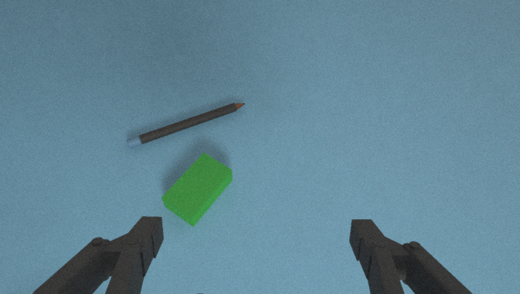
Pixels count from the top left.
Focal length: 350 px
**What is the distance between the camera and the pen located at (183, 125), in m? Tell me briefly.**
From the lens, the pen located at (183, 125) is about 0.371 metres away.

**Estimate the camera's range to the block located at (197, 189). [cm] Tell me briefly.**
The camera is separated from the block located at (197, 189) by 31.8 centimetres.

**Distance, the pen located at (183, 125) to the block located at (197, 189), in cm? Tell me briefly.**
distance from the pen located at (183, 125) to the block located at (197, 189) is roughly 8.4 centimetres

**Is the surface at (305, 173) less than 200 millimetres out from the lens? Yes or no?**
No

